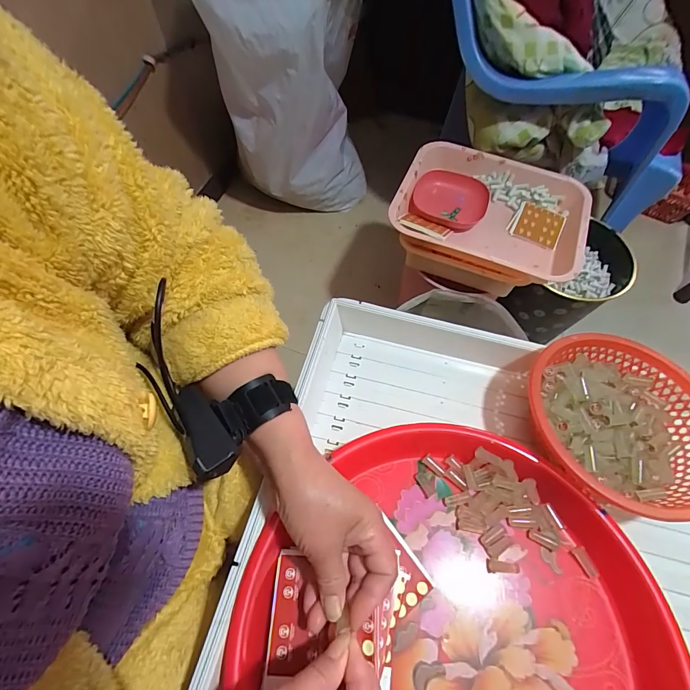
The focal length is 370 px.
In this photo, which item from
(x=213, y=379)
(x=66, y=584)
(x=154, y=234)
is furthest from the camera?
(x=213, y=379)

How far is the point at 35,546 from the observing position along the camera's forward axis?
0.17 meters

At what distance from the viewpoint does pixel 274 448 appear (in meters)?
0.28

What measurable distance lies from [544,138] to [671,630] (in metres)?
0.77

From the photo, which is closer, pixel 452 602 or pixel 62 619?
pixel 62 619

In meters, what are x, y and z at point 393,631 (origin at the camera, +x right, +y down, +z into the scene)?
(0.040, 0.233, 0.297)

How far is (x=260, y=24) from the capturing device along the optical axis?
26.83 inches

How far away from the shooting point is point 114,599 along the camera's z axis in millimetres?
242

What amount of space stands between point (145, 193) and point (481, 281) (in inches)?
23.55

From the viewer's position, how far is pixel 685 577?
1.088ft

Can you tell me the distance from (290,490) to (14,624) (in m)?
0.15

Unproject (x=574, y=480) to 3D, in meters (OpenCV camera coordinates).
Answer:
(0.207, 0.123, 0.331)

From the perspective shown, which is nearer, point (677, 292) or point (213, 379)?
point (213, 379)

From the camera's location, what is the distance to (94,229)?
0.20 m

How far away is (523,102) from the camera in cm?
67.9

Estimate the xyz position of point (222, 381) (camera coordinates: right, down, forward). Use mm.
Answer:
(-103, 30, 306)

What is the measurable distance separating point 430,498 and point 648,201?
845 millimetres

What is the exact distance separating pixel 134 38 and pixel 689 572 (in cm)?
121.8

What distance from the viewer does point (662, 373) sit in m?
0.38

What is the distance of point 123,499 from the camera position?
0.694 ft

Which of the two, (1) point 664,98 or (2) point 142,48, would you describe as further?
(2) point 142,48

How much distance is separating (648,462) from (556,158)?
2.110 ft

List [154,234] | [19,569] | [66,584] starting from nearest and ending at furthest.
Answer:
[19,569] → [66,584] → [154,234]
